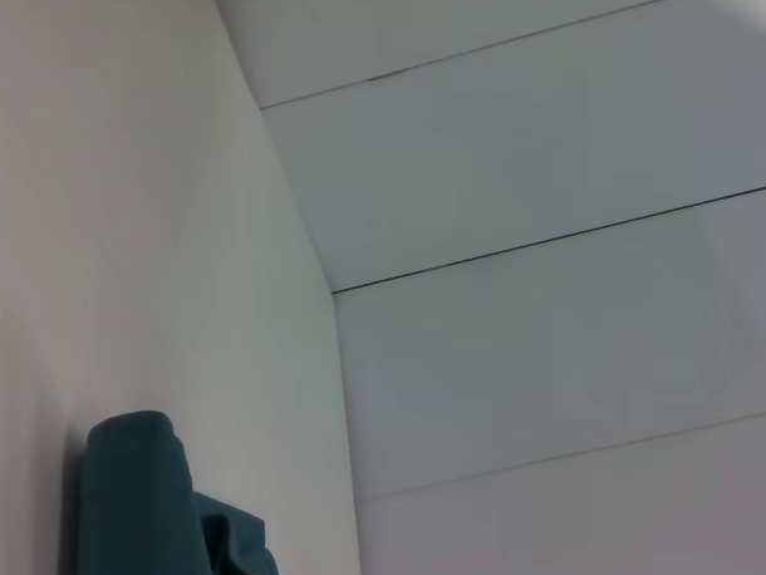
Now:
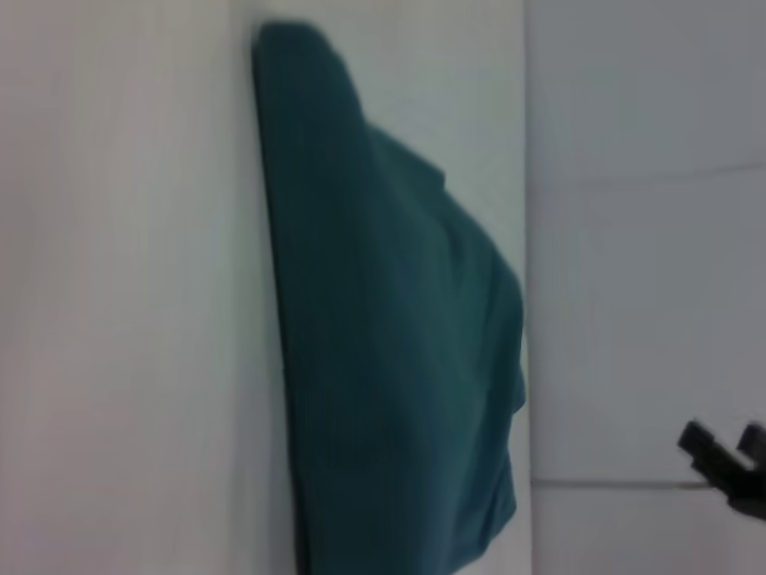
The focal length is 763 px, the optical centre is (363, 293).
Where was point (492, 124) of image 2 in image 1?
[316, 447]
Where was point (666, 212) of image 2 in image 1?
[484, 513]
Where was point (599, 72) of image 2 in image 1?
[408, 386]
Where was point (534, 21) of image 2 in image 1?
[347, 345]
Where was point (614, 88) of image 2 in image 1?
[423, 400]
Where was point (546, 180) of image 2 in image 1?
[374, 488]
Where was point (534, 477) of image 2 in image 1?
out of view
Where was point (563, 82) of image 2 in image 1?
[378, 396]
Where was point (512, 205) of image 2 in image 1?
[344, 520]
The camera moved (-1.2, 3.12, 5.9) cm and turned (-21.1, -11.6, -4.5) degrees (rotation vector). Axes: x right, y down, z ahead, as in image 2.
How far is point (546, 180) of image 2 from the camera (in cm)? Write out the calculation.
Same point in image 1: (374, 488)
Lens distortion: small
Corrected for the turn = (374, 488) rotated by (21.1, 11.6, 4.5) degrees = (526, 209)
Parallax in y = 209 − 180 = 29 px
Pixels from centre = 209 − 293 = -84 px
Depth = (focal length × move down − pixels from centre × move ahead) / parallax = (763 × 3.12 − (-84) × 5.9) / 29 = (2380.56 − (-495.6)) / 29 = 2876.16 / 29 = 99.2 cm
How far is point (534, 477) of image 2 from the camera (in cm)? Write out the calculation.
Same point in image 1: out of view, so can't triangulate
Depth by eye ≈ 87.3 cm
